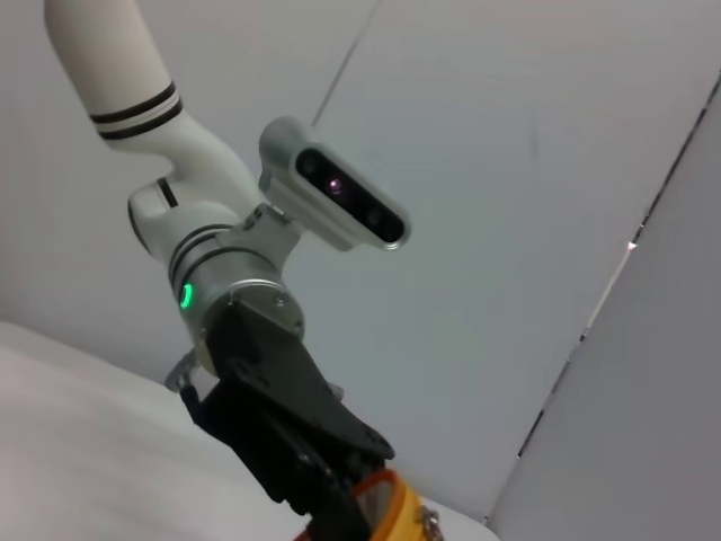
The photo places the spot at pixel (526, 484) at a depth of 86 cm.
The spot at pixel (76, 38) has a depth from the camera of 40 cm.
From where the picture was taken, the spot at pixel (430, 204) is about 80 cm away.
